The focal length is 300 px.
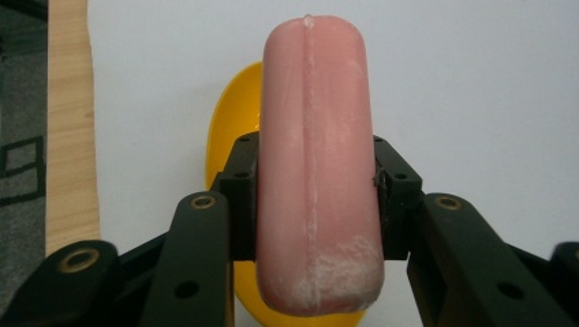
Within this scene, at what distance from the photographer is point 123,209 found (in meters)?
0.17

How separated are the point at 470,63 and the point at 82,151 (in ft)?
0.90

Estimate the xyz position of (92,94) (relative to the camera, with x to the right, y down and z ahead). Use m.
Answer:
(-0.130, -0.045, 0.193)

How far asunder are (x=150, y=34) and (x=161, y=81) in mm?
42

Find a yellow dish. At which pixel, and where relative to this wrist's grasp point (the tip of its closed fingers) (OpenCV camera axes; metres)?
(232, 123), offset (-0.032, -0.015, 0.034)

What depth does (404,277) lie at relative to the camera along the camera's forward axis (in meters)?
0.16

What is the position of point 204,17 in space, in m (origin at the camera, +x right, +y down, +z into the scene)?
(-0.064, -0.111, 0.222)

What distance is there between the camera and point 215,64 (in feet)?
0.68

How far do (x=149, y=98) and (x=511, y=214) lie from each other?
0.24 metres

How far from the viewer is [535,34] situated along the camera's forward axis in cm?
23.5

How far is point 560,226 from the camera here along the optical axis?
17.9 cm

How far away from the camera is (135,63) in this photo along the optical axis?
0.667ft

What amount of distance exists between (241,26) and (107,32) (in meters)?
0.10

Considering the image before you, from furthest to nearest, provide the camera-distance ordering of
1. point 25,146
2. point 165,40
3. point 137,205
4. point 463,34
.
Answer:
point 25,146 > point 463,34 > point 165,40 > point 137,205

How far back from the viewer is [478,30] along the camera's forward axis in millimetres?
234

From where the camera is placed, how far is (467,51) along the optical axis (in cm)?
22.6

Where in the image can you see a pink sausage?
(314, 164)

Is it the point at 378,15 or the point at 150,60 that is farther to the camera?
the point at 378,15

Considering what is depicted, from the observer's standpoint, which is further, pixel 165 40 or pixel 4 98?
pixel 4 98
